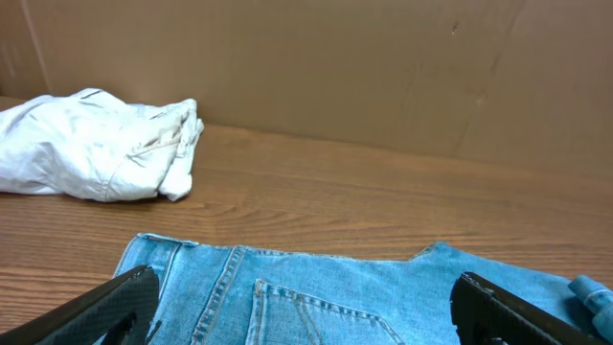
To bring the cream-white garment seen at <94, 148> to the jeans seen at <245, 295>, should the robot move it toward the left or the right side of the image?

right

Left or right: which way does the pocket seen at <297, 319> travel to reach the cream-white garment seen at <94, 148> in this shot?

left

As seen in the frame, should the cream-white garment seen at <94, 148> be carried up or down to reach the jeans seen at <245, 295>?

down

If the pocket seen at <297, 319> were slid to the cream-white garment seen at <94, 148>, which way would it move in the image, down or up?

up

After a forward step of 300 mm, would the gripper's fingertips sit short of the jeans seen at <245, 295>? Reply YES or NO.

NO

